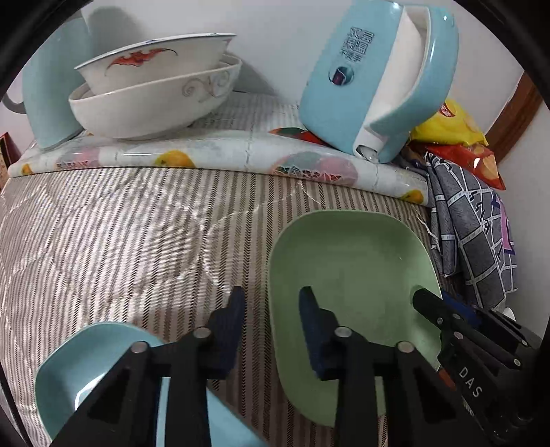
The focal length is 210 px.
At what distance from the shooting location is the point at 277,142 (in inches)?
6.69

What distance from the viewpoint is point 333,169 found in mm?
174

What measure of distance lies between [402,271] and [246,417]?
6.54 inches

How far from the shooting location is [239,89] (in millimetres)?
269

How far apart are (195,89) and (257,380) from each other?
0.211 metres

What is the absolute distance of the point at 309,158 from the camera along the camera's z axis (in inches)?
6.65

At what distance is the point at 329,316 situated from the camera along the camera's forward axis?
87mm

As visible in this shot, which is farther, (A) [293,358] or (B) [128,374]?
(A) [293,358]

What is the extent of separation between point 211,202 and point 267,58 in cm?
24.9

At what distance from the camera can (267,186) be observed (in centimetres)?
17.9

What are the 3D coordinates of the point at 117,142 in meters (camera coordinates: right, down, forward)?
(-0.147, -0.093, 0.145)

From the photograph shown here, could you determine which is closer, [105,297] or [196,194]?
[105,297]

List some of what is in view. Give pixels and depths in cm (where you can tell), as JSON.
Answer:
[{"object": "fruit-print mat", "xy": [206, 155], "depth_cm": 15.8}, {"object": "light blue plate", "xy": [89, 375]}, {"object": "green square plate", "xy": [358, 275], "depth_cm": 15.5}, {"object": "light blue kettle", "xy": [378, 76], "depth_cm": 13.0}]

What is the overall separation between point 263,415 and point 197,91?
0.236m

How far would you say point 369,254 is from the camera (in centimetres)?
16.2

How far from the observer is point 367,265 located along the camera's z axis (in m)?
0.159

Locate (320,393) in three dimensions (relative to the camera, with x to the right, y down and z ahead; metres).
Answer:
(0.030, 0.093, 0.100)

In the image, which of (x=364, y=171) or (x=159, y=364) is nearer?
(x=159, y=364)
